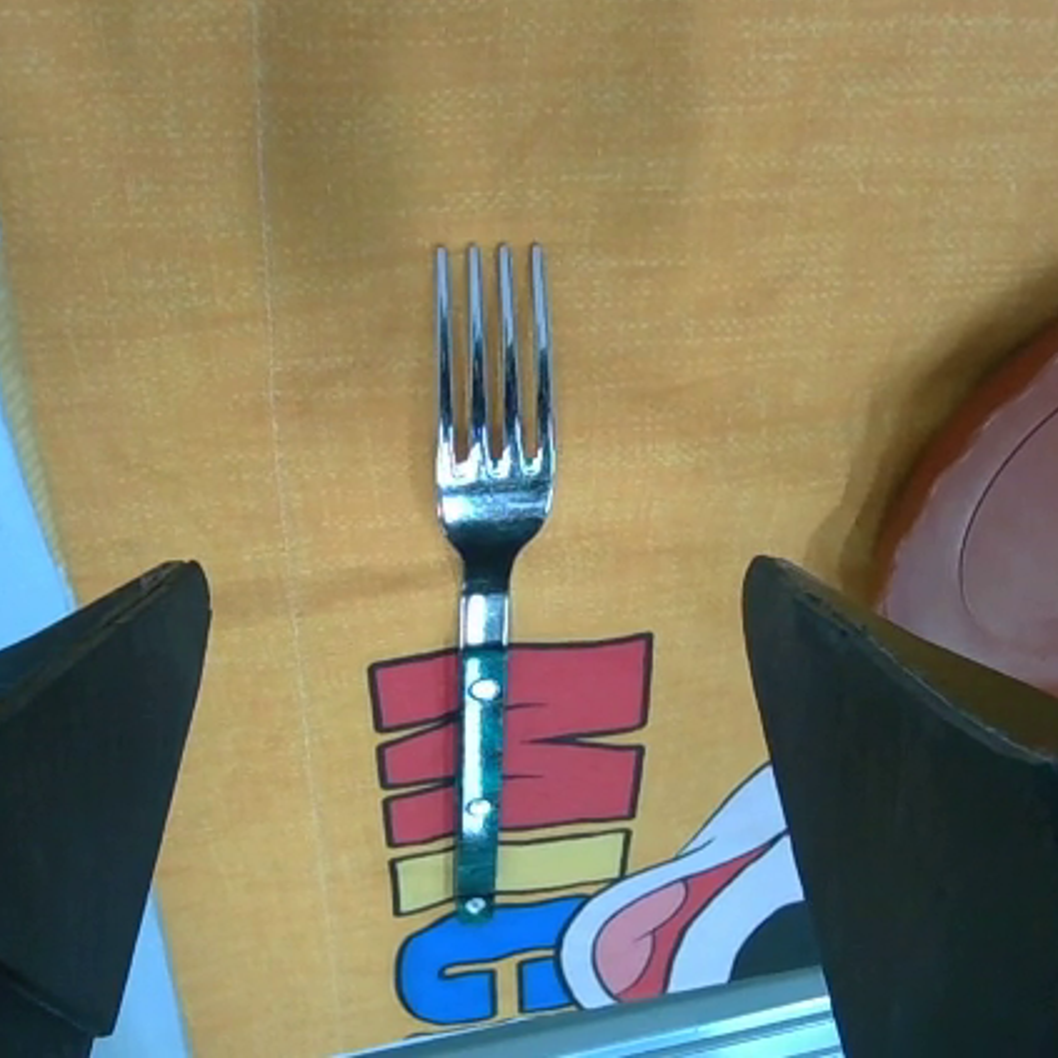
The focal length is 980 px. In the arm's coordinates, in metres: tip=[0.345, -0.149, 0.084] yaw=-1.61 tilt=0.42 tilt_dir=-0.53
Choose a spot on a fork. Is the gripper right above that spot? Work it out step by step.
Fork: at (493, 488)
Where the gripper would land: (412, 408)
Offset right in the image ~ 0.016 m
Offset up in the image ~ -0.018 m
Image right, in the arm's axes = (cos(yaw), sin(yaw)) = (cos(-1.61), sin(-1.61)) = (-0.039, -0.999)
Image up, in the arm's axes = (-sin(yaw), cos(yaw)) = (0.999, -0.039)
Move = offset right * image right + offset up * image up = 0.016 * (-0.039, -0.999) + (-0.018) * (0.999, -0.039) = (-0.019, -0.015) m
Target = tip + move = (0.345, -0.149) + (-0.019, -0.015) = (0.326, -0.164) m
Distance to move = sqrt((-0.019)**2 + (-0.015)**2) = 0.024 m
Lined up (within 0.02 m)? 0.024 >= 0.02, so no
